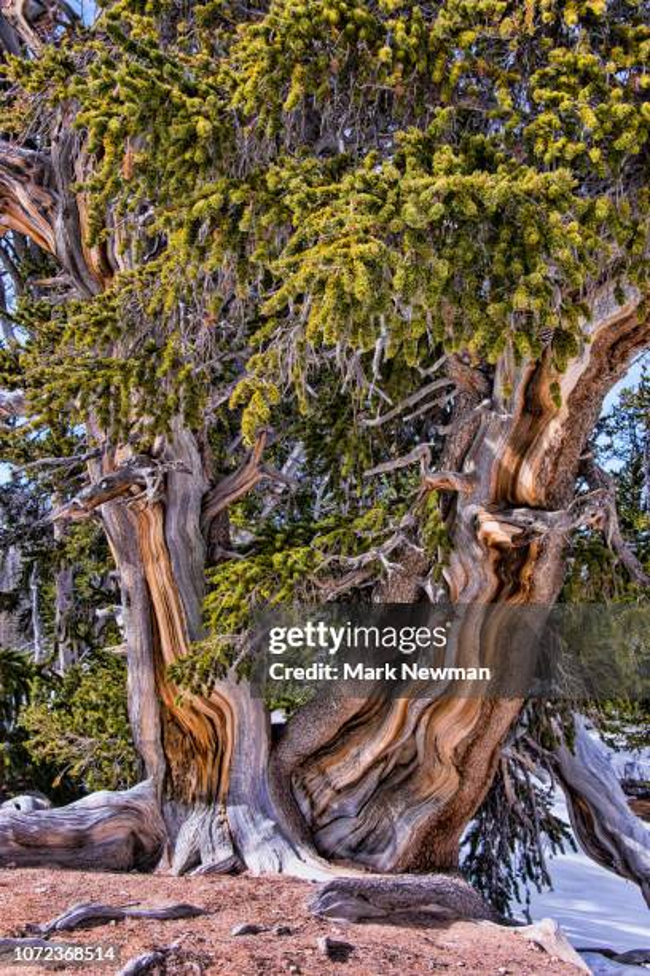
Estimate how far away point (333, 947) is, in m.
4.504
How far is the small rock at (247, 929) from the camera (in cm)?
466.8
